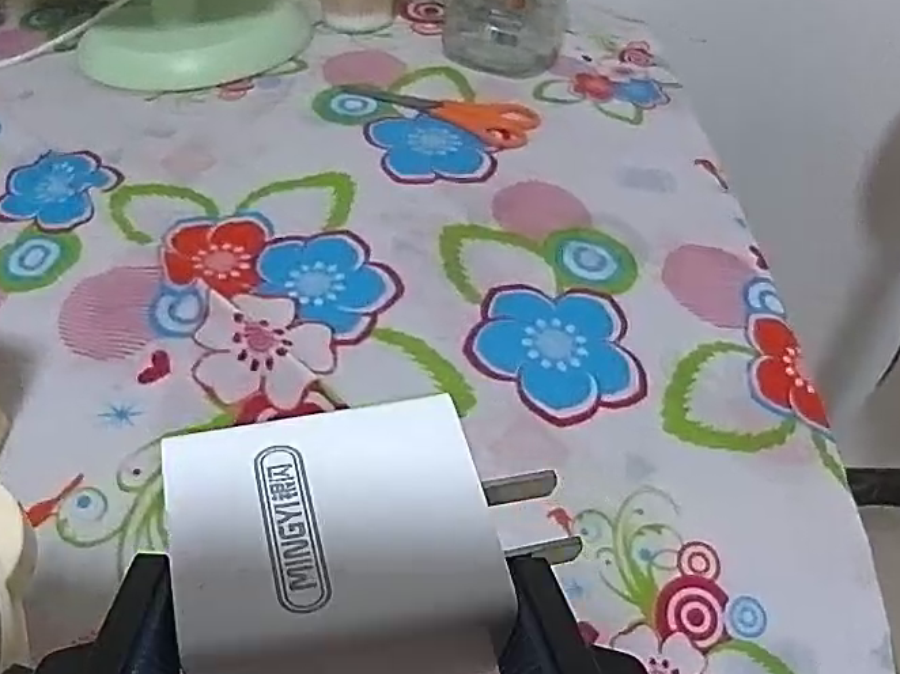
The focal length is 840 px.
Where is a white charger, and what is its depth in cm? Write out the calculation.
Location: (335, 552)
Endpoints: (171, 582), (496, 532)
Apparent span = √((496 − 171)² + (582 − 532)²) = 329 px
True span ≈ 4.5 cm
Depth = focal length × true span / apparent span = 840 × 4.5 / 329 = 11.5 cm
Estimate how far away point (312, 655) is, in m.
0.10
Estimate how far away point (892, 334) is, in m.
0.85
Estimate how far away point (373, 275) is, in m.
0.39
